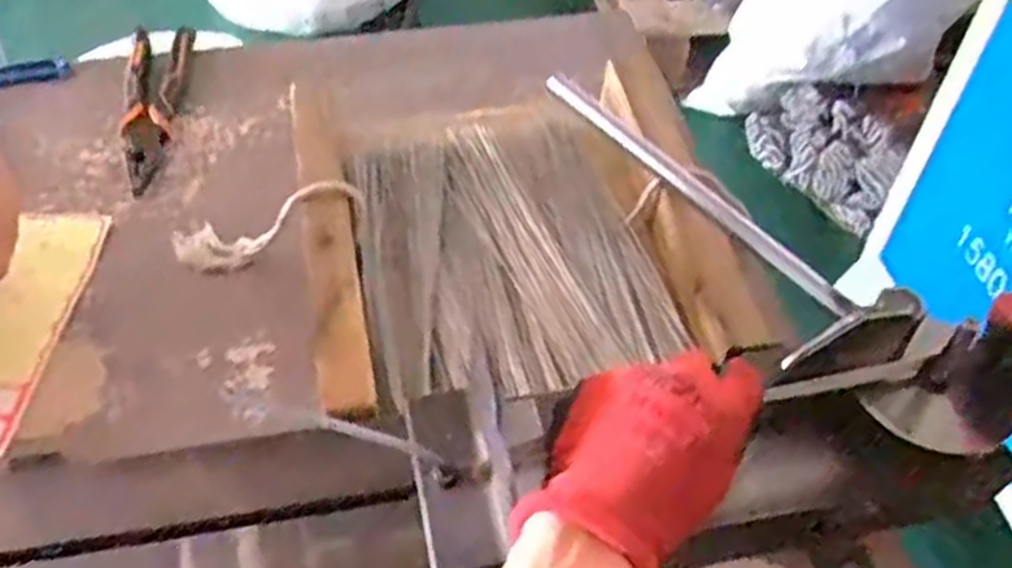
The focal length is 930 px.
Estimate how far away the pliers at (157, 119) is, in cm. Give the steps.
Edges: (175, 31), (148, 185)
Actual size across the line of sight ≈ 12.7 cm
Size in the image = √((175 - 148)² + (185 - 31)²) = 156 px
Distance = focal length · actual size / size in the image = 930 · 12.7 / 156 = 75.7 cm
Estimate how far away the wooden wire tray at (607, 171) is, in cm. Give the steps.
Edges: (314, 347), (779, 302)
Actual size across the line of sight ≈ 32.0 cm
Size in the image = √((779 - 314)² + (347 - 302)²) = 467 px
Distance = focal length · actual size / size in the image = 930 · 32.0 / 467 = 63.7 cm
